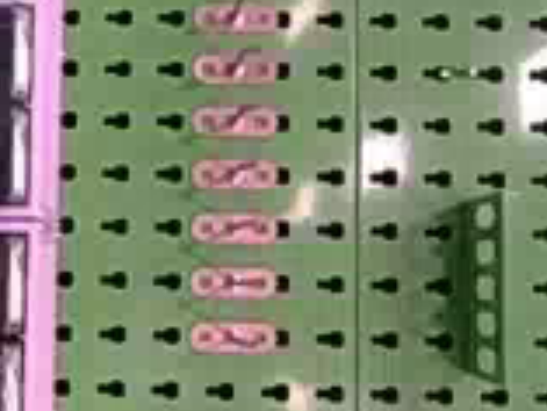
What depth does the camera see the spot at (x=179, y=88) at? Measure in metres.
0.707 metres
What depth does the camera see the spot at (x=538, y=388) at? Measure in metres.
0.743 metres
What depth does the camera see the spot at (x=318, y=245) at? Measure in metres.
0.718 metres
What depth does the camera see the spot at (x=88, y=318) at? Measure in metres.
0.671 metres
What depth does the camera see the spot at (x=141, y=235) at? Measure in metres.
0.688 metres
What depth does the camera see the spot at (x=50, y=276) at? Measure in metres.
0.633 metres
